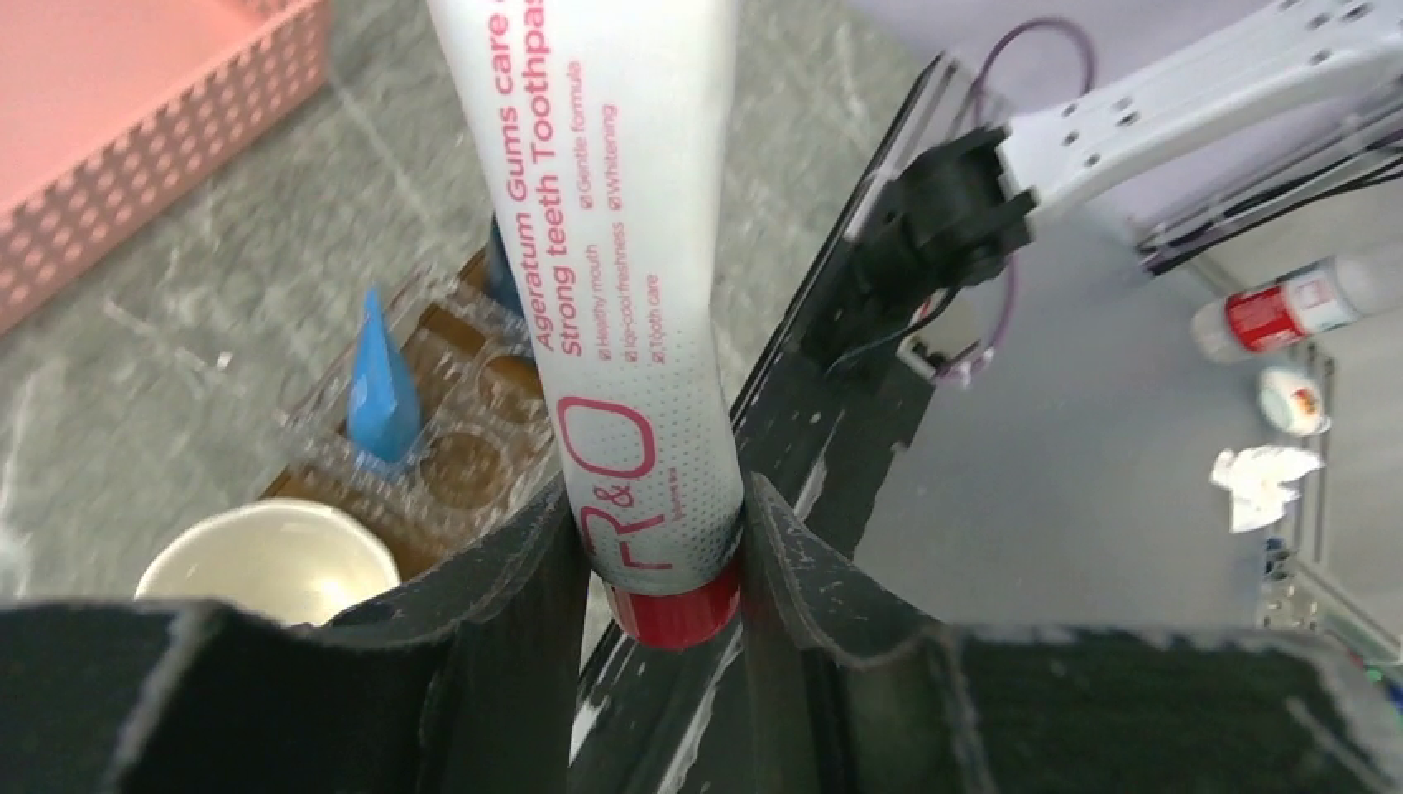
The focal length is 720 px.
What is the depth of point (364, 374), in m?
0.254
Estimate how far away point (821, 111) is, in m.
0.617
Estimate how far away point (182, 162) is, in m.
0.374
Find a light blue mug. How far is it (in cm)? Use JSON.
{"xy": [272, 561], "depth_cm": 25.9}
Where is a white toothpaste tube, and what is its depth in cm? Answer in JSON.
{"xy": [612, 315], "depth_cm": 9.2}
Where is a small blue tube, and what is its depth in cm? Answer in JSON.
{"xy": [384, 391], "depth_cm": 24.5}
